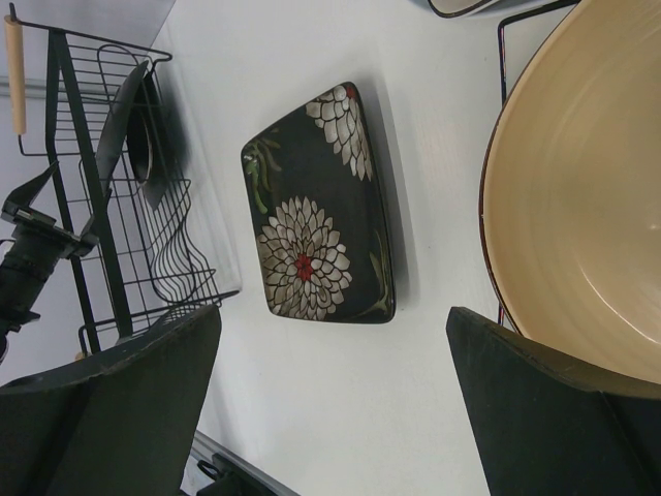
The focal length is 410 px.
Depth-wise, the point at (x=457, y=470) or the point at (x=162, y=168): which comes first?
The point at (x=457, y=470)
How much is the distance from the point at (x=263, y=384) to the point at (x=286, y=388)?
6.1 cm
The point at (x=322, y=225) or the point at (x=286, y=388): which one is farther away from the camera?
The point at (x=286, y=388)
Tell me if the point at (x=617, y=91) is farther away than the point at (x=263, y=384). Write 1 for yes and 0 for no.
0
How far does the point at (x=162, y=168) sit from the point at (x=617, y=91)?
58.8 cm
